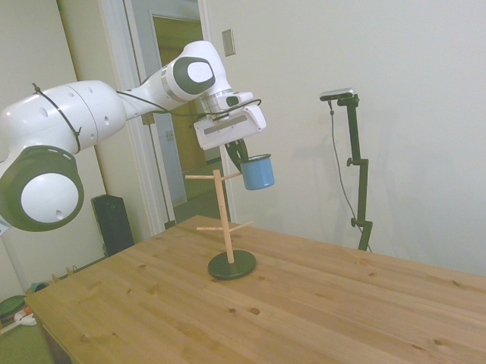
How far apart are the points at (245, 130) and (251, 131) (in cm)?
1.7
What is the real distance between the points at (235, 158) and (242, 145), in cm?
3.8
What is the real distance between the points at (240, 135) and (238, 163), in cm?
8.0
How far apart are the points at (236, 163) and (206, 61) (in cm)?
26.4
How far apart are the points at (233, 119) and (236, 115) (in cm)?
1.4
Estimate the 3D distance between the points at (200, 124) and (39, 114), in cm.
41.0
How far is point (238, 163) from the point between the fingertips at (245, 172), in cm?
3.3
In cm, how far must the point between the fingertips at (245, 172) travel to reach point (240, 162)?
3.4
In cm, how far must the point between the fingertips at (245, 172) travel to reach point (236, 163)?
3.6
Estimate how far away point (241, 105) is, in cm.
72.0
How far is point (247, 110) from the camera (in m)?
0.720
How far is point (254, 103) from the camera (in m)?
0.742
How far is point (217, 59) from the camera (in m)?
0.732
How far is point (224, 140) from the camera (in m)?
0.790
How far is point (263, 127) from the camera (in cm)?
73.9
